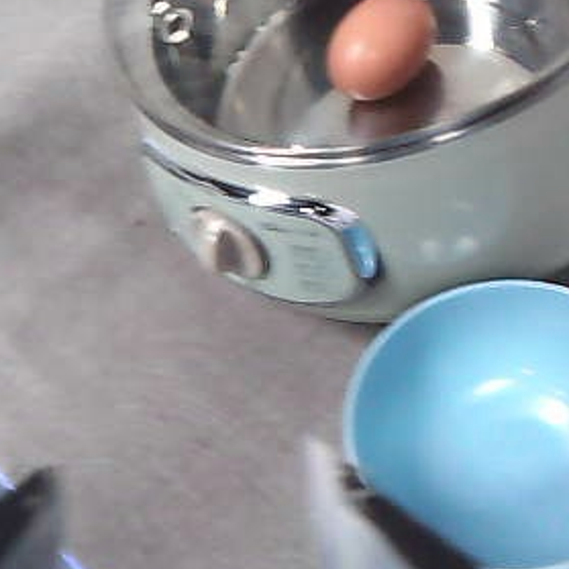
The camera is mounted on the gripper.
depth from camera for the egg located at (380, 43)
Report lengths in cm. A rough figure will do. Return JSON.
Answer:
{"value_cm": 42}
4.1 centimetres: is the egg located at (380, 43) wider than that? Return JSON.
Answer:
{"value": true}
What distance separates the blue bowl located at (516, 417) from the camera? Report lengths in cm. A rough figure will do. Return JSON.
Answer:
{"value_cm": 39}
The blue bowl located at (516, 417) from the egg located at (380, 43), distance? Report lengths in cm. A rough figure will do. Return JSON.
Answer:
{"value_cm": 18}
